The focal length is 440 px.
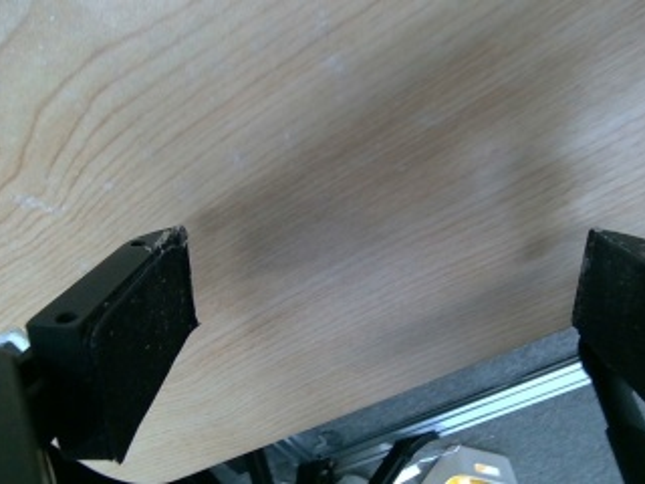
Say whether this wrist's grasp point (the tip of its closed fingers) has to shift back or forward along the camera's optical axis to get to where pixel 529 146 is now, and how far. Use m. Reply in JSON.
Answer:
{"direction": "back", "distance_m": 0.020}

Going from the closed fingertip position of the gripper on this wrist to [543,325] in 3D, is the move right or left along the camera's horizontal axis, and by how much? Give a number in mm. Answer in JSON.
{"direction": "right", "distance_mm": 47}

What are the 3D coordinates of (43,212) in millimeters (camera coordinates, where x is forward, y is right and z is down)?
(115, -72, -8)

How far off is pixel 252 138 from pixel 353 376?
7.9 cm

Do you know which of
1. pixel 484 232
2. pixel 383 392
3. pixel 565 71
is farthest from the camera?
pixel 383 392

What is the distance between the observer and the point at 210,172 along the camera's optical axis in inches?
4.10

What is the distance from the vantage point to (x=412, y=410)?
0.989m

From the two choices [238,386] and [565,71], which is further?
[238,386]

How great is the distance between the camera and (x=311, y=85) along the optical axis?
0.300 ft

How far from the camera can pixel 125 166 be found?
106 millimetres

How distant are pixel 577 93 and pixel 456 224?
37mm

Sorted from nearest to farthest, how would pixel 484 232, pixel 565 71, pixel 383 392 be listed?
pixel 565 71
pixel 484 232
pixel 383 392

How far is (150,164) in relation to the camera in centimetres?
10.5

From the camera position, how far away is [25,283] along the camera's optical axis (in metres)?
0.128

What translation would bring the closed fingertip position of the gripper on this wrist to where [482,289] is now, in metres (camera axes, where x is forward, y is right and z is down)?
(0.001, 0.028, 0.005)

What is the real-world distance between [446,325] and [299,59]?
79 millimetres

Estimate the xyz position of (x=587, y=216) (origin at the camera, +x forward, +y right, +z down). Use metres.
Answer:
(0.100, 0.062, -0.006)

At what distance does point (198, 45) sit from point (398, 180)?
0.167 feet

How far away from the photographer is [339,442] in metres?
1.068

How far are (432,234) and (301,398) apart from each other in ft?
0.239

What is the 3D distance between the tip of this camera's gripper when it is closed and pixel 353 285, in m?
0.008

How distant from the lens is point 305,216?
4.25 inches

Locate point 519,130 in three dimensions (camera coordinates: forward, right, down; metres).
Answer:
(0.092, 0.042, -0.024)

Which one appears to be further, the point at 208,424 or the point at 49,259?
the point at 208,424

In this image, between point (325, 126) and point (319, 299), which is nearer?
point (325, 126)

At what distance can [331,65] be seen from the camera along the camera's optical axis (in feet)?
0.292

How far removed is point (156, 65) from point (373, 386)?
0.107 meters
